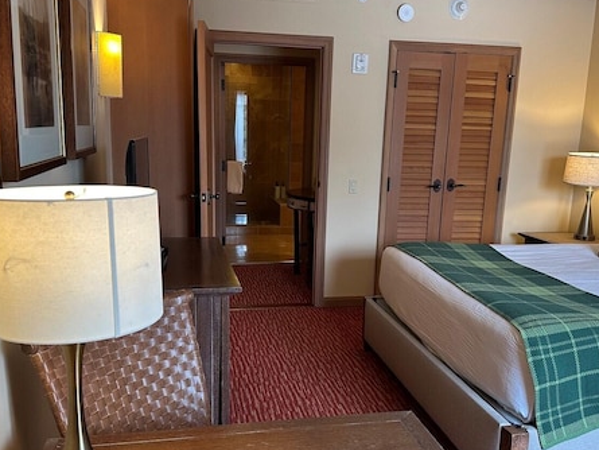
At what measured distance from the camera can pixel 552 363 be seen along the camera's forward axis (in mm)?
2087

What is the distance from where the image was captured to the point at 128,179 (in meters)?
2.15

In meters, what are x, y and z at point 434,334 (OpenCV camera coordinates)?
(0.67, 0.55, 2.82)

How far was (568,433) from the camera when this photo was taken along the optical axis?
2.09 metres

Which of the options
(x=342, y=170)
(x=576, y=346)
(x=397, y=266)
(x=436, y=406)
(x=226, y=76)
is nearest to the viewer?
(x=576, y=346)

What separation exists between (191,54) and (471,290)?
2.28m

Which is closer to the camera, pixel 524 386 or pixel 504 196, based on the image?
pixel 524 386

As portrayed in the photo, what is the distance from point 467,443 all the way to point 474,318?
53 centimetres

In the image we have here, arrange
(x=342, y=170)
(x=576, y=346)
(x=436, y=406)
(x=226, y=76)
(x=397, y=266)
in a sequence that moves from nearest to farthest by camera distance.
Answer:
1. (x=576, y=346)
2. (x=436, y=406)
3. (x=397, y=266)
4. (x=342, y=170)
5. (x=226, y=76)

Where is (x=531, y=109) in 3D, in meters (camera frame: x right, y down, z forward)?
(1.95, -0.97, 4.89)

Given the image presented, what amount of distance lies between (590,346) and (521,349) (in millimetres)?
256

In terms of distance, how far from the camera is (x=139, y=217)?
38.7 inches

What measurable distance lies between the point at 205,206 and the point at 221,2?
67.5 inches

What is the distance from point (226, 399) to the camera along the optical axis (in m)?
2.26

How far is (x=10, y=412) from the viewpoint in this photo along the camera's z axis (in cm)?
140

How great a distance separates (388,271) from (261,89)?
4746mm

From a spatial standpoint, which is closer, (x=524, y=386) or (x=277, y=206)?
(x=524, y=386)

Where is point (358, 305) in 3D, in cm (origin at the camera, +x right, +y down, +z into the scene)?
(51, 69, 492)

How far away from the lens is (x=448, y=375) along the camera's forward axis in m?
2.59

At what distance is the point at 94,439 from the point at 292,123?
6.62m

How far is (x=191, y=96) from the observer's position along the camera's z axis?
3781 millimetres

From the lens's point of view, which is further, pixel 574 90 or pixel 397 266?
pixel 574 90

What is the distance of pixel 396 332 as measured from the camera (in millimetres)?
3247
